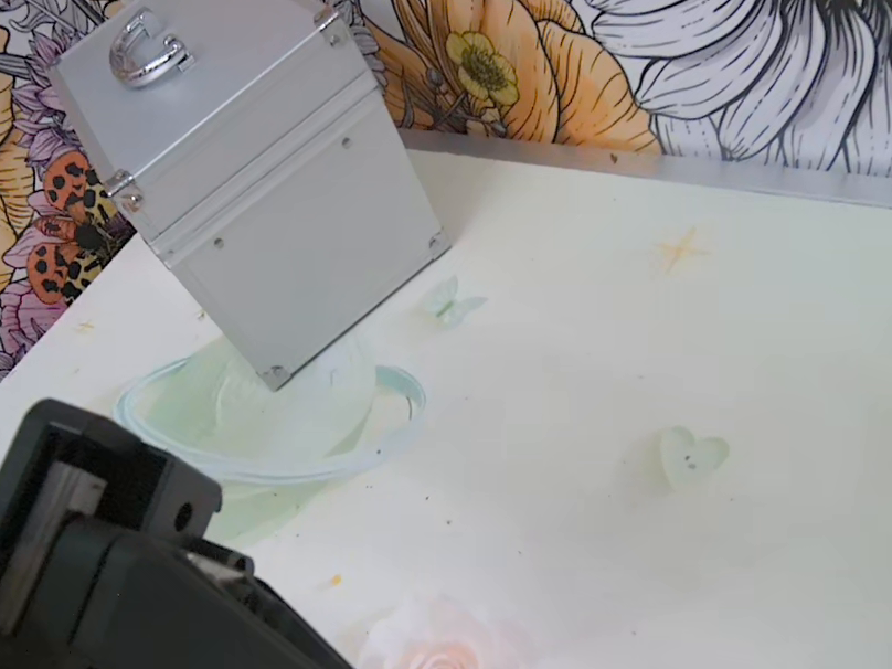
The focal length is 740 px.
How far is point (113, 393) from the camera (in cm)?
58.8
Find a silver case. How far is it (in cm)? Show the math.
Location: (254, 166)
Edges: (146, 241), (364, 63)
Apparent span = √((364 - 146)² + (241 - 63)²) = 281 px
Real span ≈ 15.5 cm
Distance from the camera = focal length × real span / apparent span = 740 × 15.5 / 281 = 40.8 cm
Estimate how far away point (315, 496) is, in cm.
45.1
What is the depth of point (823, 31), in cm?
39.6
